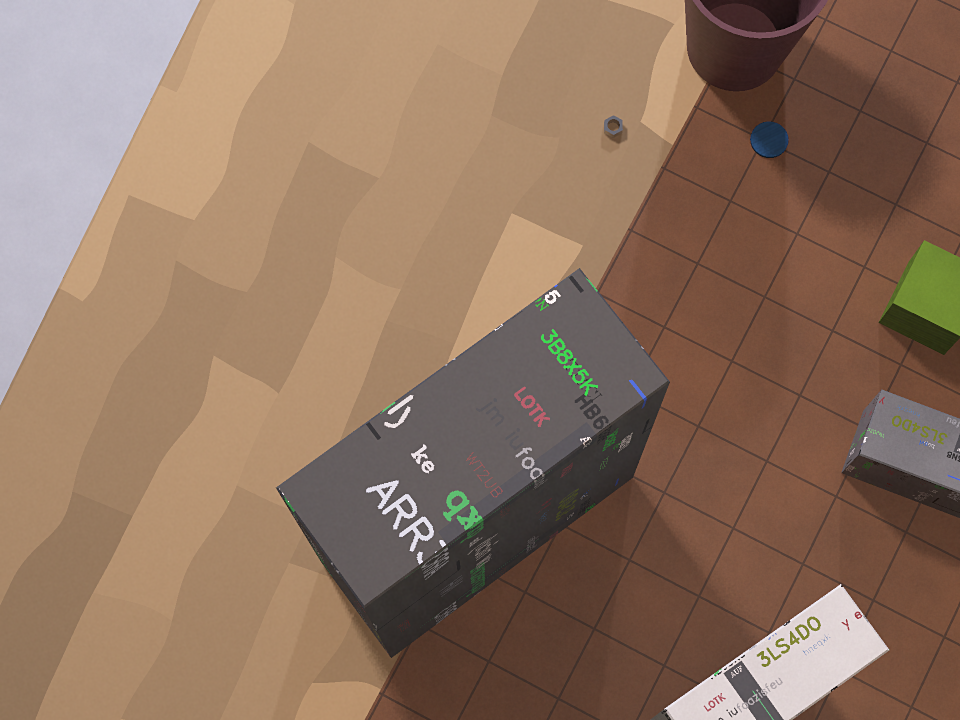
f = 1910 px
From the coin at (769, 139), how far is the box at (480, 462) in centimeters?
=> 33.4 centimeters
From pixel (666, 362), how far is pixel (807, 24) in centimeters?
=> 18.4 centimeters
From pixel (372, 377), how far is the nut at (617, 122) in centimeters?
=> 18.9 centimeters
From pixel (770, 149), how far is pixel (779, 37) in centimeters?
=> 9.3 centimeters
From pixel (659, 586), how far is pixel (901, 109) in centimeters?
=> 28.7 centimeters
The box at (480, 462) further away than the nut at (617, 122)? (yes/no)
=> No
